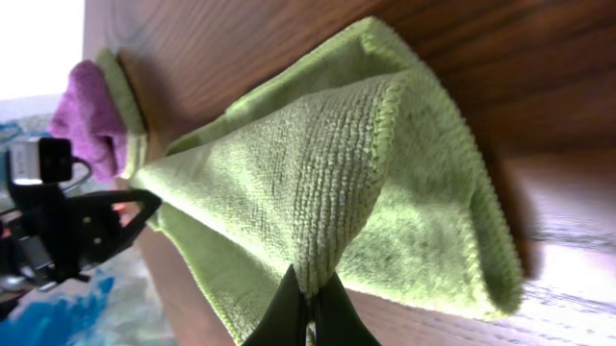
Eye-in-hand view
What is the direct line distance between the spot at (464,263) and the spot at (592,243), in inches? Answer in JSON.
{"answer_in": 1.3}

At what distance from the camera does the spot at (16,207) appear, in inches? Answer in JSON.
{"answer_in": 10.3}

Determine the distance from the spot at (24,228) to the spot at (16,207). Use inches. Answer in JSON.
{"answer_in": 1.0}

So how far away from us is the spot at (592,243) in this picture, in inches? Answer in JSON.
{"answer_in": 3.2}

